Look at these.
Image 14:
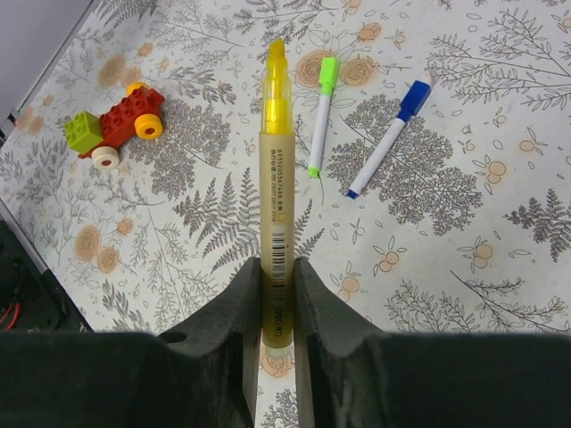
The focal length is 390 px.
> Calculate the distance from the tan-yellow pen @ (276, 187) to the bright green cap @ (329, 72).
0.248 m.
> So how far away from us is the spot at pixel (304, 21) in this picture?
0.375 m.
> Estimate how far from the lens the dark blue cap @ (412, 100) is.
0.298 m.
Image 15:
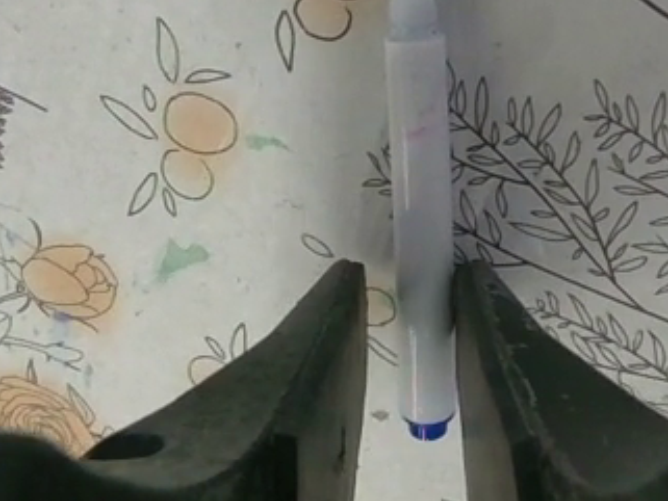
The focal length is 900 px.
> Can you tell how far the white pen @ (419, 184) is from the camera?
0.140 m.
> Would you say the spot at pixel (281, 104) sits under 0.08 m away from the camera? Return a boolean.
False
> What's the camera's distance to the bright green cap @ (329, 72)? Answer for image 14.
0.334 m.
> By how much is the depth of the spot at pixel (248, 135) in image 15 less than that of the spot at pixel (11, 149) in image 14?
0.381 m.
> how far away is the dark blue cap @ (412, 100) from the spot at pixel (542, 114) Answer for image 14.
0.088 m.
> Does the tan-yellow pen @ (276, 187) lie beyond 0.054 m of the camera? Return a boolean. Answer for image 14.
True
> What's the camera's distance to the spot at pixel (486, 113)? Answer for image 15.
0.137 m.
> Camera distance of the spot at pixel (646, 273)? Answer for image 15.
0.143 m.
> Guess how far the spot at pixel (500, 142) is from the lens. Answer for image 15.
0.139 m.
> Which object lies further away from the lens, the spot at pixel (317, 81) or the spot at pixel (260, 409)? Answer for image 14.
The spot at pixel (317, 81).
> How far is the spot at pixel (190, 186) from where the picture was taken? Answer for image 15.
0.157 m.
